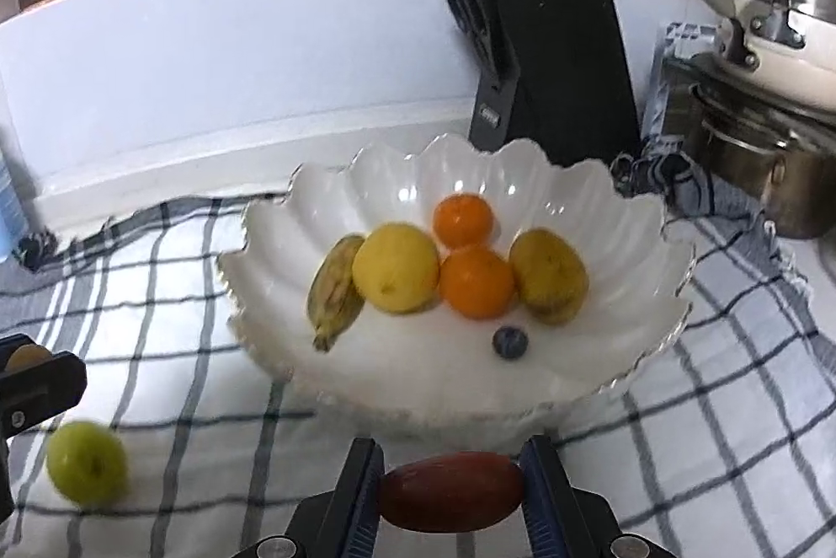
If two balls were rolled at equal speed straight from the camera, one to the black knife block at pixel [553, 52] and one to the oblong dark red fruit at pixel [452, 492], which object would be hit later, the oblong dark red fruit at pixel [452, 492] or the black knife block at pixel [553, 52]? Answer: The black knife block.
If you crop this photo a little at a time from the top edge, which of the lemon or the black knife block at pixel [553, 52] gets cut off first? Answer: The black knife block.
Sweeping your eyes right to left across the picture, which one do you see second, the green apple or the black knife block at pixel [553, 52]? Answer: The green apple.
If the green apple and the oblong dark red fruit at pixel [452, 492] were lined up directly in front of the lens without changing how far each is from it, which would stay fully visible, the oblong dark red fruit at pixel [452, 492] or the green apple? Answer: The oblong dark red fruit.
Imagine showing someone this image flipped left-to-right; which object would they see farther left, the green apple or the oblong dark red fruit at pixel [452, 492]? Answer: The oblong dark red fruit.
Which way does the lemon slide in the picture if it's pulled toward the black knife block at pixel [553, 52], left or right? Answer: Right.
